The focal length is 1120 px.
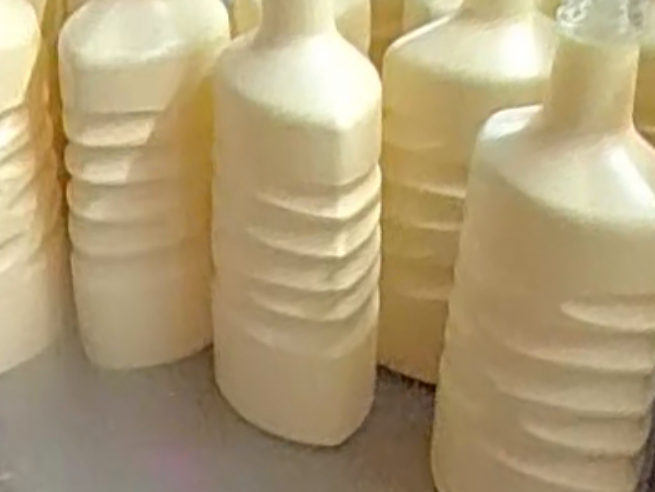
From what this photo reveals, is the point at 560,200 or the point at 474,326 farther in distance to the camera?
the point at 474,326

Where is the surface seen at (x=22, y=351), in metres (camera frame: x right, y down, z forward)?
(-0.156, 0.054, 0.582)

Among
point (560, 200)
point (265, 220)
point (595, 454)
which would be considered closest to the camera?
point (560, 200)

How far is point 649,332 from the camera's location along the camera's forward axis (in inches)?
16.15

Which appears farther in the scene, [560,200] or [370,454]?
[370,454]

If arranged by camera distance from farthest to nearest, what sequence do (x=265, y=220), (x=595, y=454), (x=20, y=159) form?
(x=20, y=159) > (x=265, y=220) > (x=595, y=454)

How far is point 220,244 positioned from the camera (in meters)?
0.530

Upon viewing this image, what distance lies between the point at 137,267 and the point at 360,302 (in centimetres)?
12.2

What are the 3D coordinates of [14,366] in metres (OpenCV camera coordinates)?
(-0.159, 0.061, 0.579)

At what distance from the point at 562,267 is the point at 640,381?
0.055 metres

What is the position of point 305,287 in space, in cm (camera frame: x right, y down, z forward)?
(-0.9, 1.8, 49.6)

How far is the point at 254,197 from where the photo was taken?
48.4cm

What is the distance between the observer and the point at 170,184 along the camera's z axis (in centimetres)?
53.6

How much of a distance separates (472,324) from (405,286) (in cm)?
9.5

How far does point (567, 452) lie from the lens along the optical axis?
0.444 metres

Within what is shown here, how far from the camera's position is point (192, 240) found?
55.6 cm

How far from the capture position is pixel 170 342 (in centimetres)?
59.6

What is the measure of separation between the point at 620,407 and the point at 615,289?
0.053 m

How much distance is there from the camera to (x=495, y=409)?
0.461 metres

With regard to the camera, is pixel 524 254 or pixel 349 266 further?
pixel 349 266

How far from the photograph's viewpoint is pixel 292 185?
0.467 m

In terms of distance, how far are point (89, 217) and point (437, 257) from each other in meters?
0.168

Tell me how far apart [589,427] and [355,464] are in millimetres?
140
